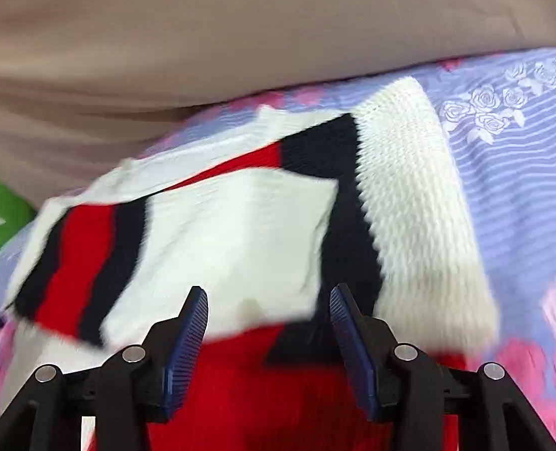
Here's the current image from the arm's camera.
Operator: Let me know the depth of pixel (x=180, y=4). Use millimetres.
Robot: 199 millimetres.
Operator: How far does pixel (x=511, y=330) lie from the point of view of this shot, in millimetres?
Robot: 113 millimetres.
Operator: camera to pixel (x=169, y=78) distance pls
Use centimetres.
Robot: 27.4 centimetres.
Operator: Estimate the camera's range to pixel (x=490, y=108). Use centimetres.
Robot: 17.1 centimetres.
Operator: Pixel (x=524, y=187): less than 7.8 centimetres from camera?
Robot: No.
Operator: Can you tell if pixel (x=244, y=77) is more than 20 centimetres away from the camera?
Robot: Yes.
